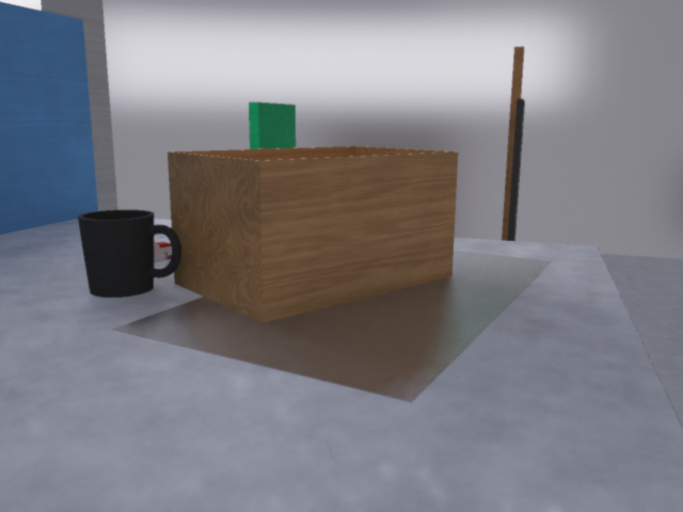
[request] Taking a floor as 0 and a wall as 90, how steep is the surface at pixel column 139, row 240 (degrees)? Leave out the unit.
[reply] 87
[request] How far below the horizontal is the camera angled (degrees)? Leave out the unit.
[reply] 13
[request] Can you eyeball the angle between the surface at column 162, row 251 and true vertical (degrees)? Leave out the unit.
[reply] 0
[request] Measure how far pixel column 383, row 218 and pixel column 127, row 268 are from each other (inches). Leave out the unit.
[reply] 10
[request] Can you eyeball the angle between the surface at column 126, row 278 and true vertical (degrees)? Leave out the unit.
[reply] 4
